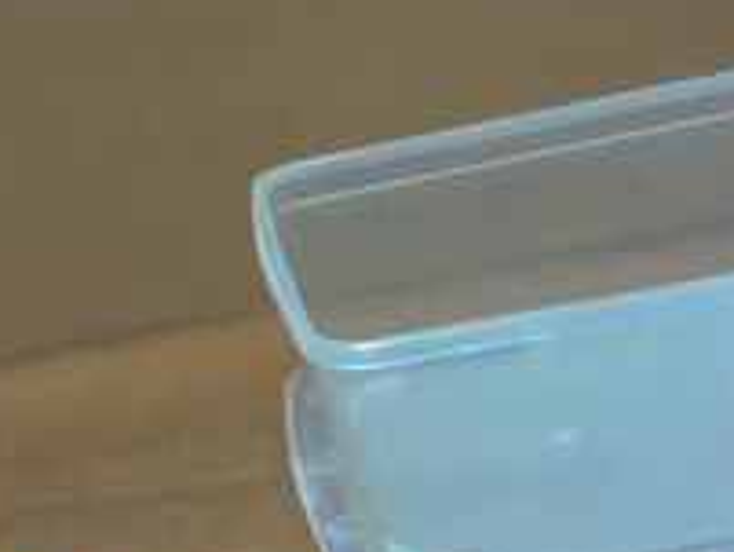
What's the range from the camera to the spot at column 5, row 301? Roughly 612 millimeters from the viewpoint.
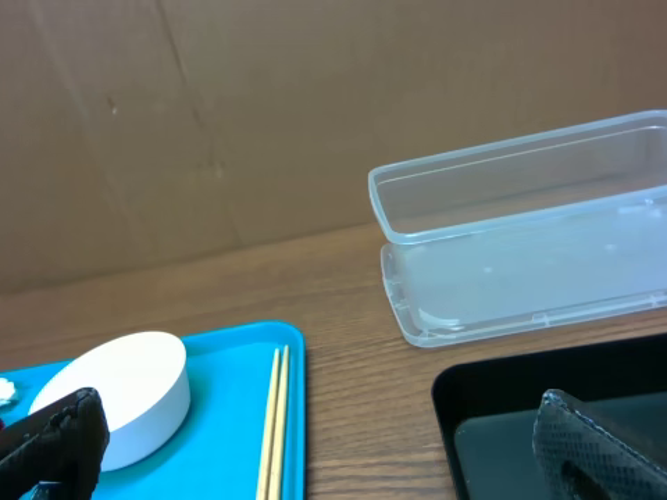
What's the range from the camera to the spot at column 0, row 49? Roughly 517 millimeters from the viewpoint.
